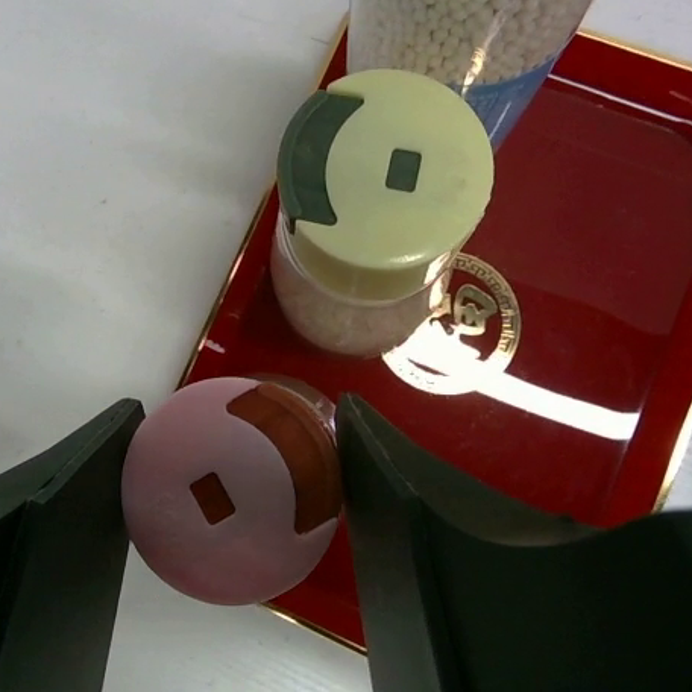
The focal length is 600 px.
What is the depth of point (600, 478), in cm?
21.7
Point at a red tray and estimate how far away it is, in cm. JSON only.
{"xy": [601, 255], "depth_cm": 22.9}
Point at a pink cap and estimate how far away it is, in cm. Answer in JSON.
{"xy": [231, 478], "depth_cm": 11.8}
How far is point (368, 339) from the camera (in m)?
0.208
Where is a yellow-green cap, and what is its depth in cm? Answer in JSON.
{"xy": [386, 154], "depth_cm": 13.2}
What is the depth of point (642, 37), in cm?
24.1
